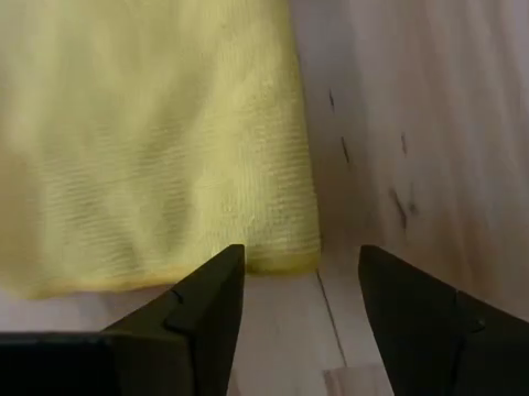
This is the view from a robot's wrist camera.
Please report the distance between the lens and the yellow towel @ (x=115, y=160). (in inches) The yellow towel @ (x=115, y=160) lies at roughly 5.0 inches from the camera.
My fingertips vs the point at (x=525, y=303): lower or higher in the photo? In the photo, the fingertips appear higher than the point at (x=525, y=303).
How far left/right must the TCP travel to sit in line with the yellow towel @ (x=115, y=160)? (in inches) The off-center distance of the yellow towel @ (x=115, y=160) from the gripper centerline is 2.7 inches left.
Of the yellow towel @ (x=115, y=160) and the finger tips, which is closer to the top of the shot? The yellow towel @ (x=115, y=160) is nearer the top of the shot than the finger tips.
